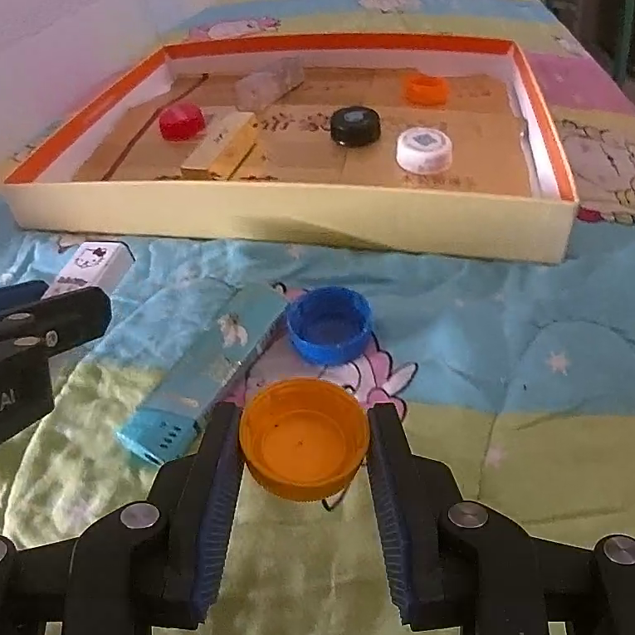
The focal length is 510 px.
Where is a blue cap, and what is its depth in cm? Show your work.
Location: (329, 324)
Endpoints: (288, 332), (371, 319)
Span in pixels = √((371 - 288)² + (332 - 319)²) = 84 px
Actual span ≈ 3.1 cm
Depth = focal length × actual span / span in pixels = 510 × 3.1 / 84 = 18.8 cm
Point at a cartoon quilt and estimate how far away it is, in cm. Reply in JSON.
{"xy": [615, 388], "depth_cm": 16.0}
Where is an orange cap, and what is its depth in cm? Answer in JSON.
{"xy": [301, 429], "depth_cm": 11.6}
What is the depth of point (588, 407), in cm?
15.7
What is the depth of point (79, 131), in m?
0.318
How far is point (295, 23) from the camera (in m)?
0.534
